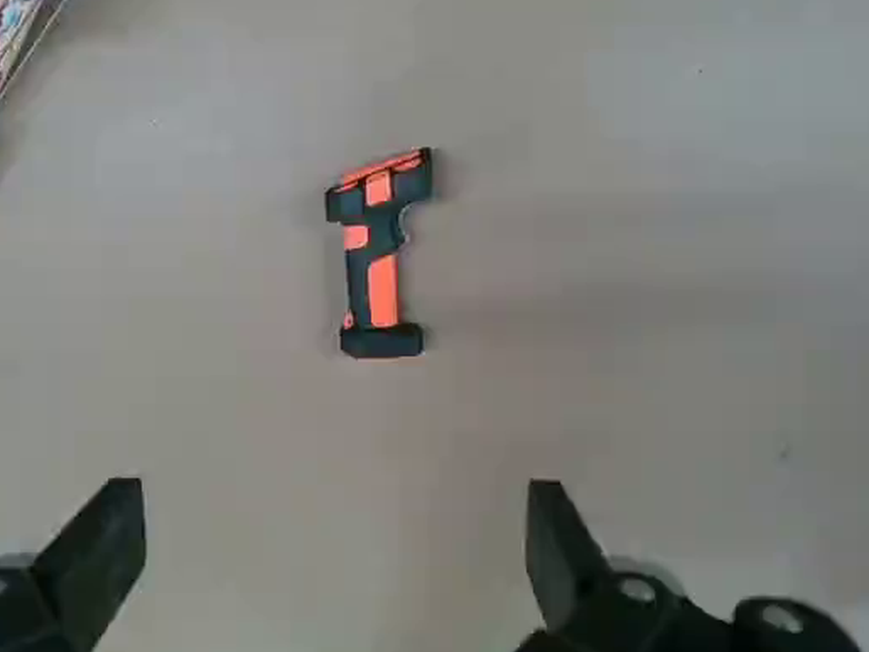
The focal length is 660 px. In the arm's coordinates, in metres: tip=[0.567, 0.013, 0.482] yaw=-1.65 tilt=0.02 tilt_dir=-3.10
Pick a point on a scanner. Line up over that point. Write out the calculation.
Scanner: pixel (375, 252)
Going straight down, the gripper lands at: (372, 261)
Gap right in the picture ≈ 0.003 m
Gap up in the picture ≈ 0.008 m
Picture right, in the arm's axes = (cos(yaw), sin(yaw)) = (cos(-1.65), sin(-1.65)) = (-0.079, -0.997)
Picture up, in the arm's axes = (-sin(yaw), cos(yaw)) = (0.997, -0.079)
Move = gap right * picture right + gap up * picture up = 0.003 * (-0.079, -0.997) + 0.008 * (0.997, -0.079) = (0.008, -0.004) m
Target = tip + move = (0.567, 0.013) + (0.008, -0.004) = (0.575, 0.009) m
Length of the move = sqrt(0.008^2 + (-0.004)^2) = 0.009 m
Lined up to begin with (within 0.02 m)? 0.009 < 0.02, so yes
